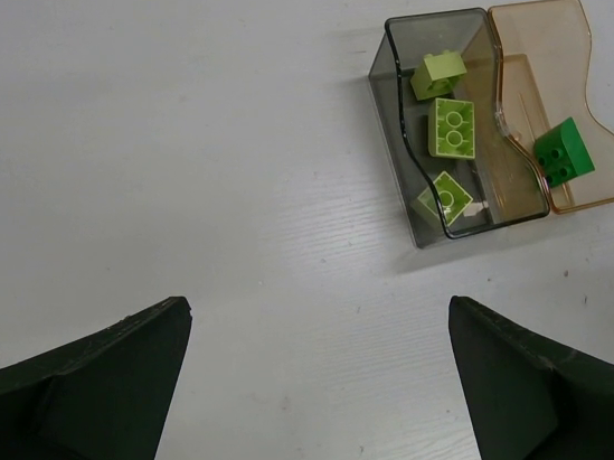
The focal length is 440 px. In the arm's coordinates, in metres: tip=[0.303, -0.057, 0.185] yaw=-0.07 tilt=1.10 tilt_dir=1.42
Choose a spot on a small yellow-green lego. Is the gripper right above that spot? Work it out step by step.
Small yellow-green lego: at (440, 72)
Spot straight below the gripper: (287, 329)
Offset right in the image ≈ 0.112 m
Offset up in the image ≈ 0.192 m
Image right, in the arm's axes = (cos(yaw), sin(yaw)) = (cos(-0.07), sin(-0.07)) = (0.998, -0.070)
Image up, in the arm's axes = (-sin(yaw), cos(yaw)) = (0.070, 0.998)
Move = offset right × image right + offset up × image up = 0.112 × (0.998, -0.070) + 0.192 × (0.070, 0.998) = (0.125, 0.184) m
New position = tip + move = (0.303, -0.057) + (0.125, 0.184) = (0.428, 0.127) m
Distance to move = √(0.125² + 0.184²) = 0.222 m
Lined up (within 0.02 m)? 0.222 ≥ 0.02, so no
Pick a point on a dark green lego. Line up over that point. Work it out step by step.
Dark green lego: at (559, 150)
Spot straight below the gripper: (287, 329)
Offset right in the image ≈ 0.210 m
Offset up in the image ≈ 0.137 m
Image right, in the arm's axes = (cos(yaw), sin(yaw)) = (cos(-0.07), sin(-0.07)) = (0.998, -0.070)
Image up, in the arm's axes = (-sin(yaw), cos(yaw)) = (0.070, 0.998)
Move = offset right × image right + offset up × image up = 0.210 × (0.998, -0.070) + 0.137 × (0.070, 0.998) = (0.219, 0.122) m
New position = tip + move = (0.303, -0.057) + (0.219, 0.122) = (0.522, 0.065) m
Distance to move = √(0.219² + 0.122²) = 0.251 m
Lined up already (within 0.02 m)? 0.251 ≥ 0.02, so no
